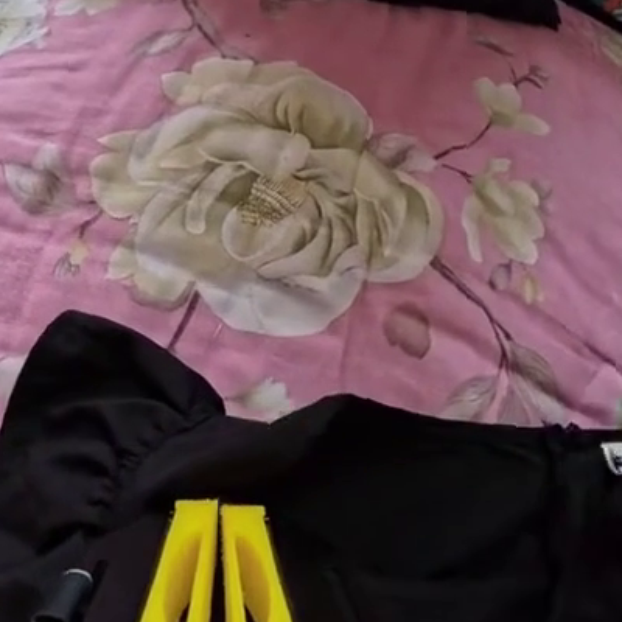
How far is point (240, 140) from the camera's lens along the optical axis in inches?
9.17

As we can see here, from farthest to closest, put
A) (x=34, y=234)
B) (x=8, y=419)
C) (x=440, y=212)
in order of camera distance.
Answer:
1. (x=440, y=212)
2. (x=34, y=234)
3. (x=8, y=419)

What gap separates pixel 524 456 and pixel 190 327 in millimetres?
173

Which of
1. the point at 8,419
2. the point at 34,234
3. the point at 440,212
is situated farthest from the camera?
the point at 440,212

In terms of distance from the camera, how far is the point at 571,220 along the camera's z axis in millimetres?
262

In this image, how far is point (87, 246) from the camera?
199 mm

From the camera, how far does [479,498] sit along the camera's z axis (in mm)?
192

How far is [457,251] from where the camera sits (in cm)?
23.3

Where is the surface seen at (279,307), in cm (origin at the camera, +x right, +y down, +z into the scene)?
(-1.4, -0.2, 20.9)

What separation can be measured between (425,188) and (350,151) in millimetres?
43

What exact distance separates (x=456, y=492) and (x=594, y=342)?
128 millimetres

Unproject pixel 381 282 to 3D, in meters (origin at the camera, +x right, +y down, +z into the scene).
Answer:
(0.034, -0.015, 0.221)

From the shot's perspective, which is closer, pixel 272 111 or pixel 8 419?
pixel 8 419

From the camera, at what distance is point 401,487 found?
184 millimetres

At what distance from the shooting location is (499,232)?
0.242m

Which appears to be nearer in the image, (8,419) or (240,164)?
(8,419)

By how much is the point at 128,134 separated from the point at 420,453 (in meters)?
0.216

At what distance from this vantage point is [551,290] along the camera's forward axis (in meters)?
0.238

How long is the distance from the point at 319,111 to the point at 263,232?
0.287 feet

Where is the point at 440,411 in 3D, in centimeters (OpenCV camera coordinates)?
(6.2, 4.3, 20.3)

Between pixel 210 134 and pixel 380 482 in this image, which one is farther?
pixel 210 134

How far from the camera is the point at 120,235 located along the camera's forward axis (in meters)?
0.204
